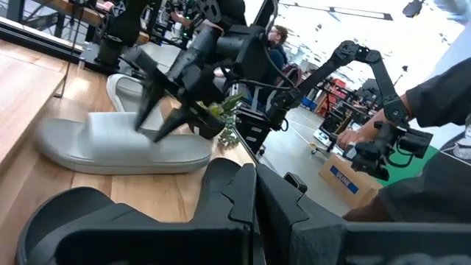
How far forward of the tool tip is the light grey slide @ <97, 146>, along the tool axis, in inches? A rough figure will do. It's 8 inches.
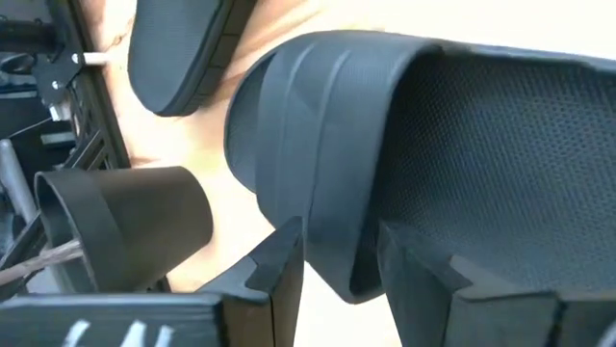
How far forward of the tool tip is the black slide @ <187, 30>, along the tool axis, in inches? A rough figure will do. It's 4 inches.
